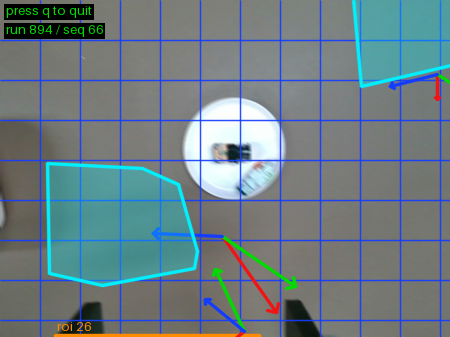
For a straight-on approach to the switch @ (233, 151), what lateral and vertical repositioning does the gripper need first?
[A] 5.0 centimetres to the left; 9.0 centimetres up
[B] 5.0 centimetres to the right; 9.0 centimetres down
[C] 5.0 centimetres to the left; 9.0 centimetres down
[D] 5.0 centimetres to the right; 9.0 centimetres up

D

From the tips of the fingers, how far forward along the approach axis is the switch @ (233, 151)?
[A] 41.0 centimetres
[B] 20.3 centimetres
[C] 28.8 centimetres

A

